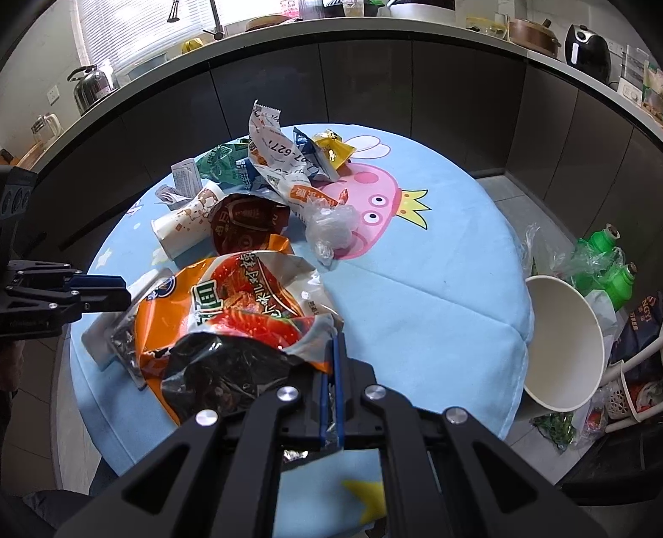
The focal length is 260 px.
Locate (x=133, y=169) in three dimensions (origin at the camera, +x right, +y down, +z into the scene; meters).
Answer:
(-0.699, -0.358, 0.674)

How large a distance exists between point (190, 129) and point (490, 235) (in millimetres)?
868

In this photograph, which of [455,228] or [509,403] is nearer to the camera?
[509,403]

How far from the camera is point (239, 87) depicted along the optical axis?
62.2cm

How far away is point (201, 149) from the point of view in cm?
73.5

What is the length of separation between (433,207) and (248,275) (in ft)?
0.629

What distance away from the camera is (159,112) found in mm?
579

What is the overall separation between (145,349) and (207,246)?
0.520ft

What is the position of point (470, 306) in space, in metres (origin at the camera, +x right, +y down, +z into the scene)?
(0.104, 0.027, 0.175)

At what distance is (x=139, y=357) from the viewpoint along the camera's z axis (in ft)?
0.354

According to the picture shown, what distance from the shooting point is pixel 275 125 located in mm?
228

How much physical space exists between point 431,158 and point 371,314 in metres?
0.244

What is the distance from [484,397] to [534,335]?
0.339 m

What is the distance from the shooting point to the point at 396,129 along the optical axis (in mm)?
891

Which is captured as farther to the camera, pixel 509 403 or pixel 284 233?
pixel 284 233

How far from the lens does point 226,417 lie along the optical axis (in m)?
0.067

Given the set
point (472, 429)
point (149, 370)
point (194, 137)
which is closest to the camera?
point (472, 429)

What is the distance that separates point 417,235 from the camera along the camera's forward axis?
0.742 feet

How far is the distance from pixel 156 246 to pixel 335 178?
0.235m

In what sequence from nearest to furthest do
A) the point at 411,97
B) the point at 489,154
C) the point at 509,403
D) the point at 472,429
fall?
the point at 472,429, the point at 509,403, the point at 411,97, the point at 489,154

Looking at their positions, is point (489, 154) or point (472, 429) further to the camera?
point (489, 154)

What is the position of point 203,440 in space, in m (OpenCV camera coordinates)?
(-0.034, 0.045, 0.052)

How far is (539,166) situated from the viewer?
932mm
